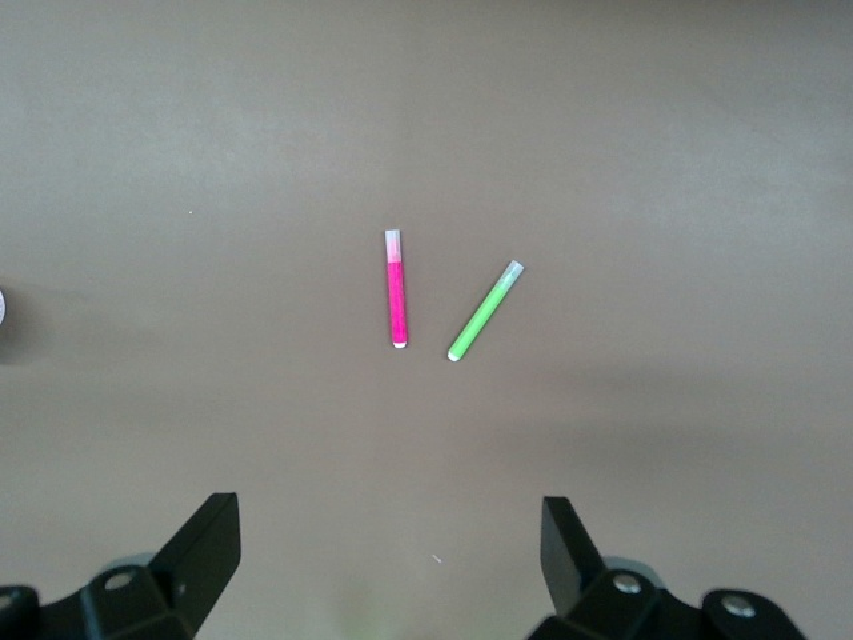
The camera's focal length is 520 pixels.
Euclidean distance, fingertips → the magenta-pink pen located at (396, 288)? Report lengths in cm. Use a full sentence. The gap between the jaw tips and the magenta-pink pen located at (396, 288) is about 43 centimetres.
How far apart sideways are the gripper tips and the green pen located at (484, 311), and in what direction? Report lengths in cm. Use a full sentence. To line the gripper up with the green pen located at (484, 311), it needs to move 8 centimetres right.
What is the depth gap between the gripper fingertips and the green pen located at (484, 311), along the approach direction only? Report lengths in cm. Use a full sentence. The approach-axis offset between the TCP and the green pen located at (484, 311) is 42 centimetres.
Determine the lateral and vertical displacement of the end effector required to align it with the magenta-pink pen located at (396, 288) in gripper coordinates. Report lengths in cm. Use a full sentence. To line the gripper up with the magenta-pink pen located at (396, 288) in its own frame, it should move 2 centimetres left and 5 centimetres up.
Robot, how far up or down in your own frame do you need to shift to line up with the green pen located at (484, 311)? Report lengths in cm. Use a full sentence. In the eye-in-hand camera, the up/down gap between the gripper's aim and the green pen located at (484, 311) is 2 centimetres up.
